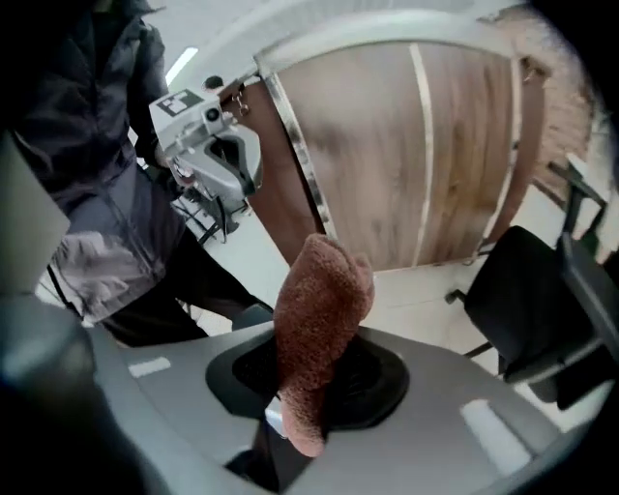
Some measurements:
**depth of point column 410, row 207
Answer in cm.**
43.3 cm from the camera.

**I want to know how far the brown cloth near column 319, row 299 is from the camera. Answer in cm.**
It's about 7.1 cm away.

**From the camera, how far is point column 351, row 328? Answer in cm.**
6.8 cm, roughly.

**Is point column 289, row 148 farther from the camera than point column 304, row 322? True or false?**
True.

**How far does point column 339, row 153 lie from the point of view of this shot? Answer in cm.**
The camera is 35.9 cm from point column 339, row 153.

**what is distance between point column 240, row 137 and the brown cloth near column 319, row 299
Answer in cm.**
About 19.9 cm, straight-line.

**How far from point column 351, row 328 is point column 289, row 148? Answer in cm.**
49.0 cm

**I want to know how far point column 240, row 137 is from the camera. Answer in cm.**
Approximately 14.4 cm.

